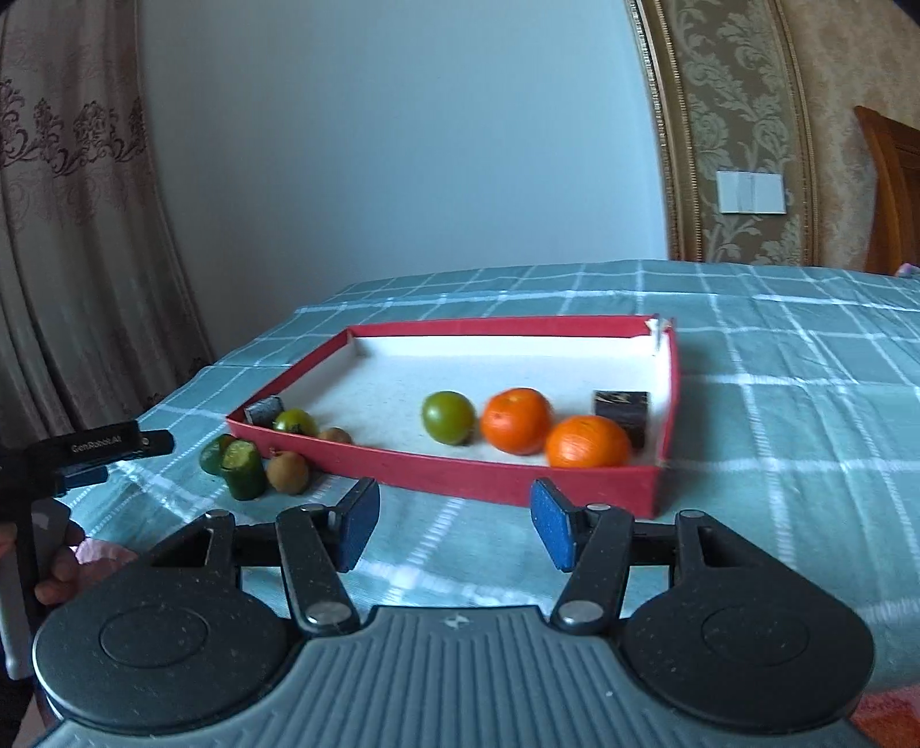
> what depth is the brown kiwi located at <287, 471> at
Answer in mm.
261 millimeters
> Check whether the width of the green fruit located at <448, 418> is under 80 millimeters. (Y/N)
Y
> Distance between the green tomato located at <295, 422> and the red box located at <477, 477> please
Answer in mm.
147 millimeters
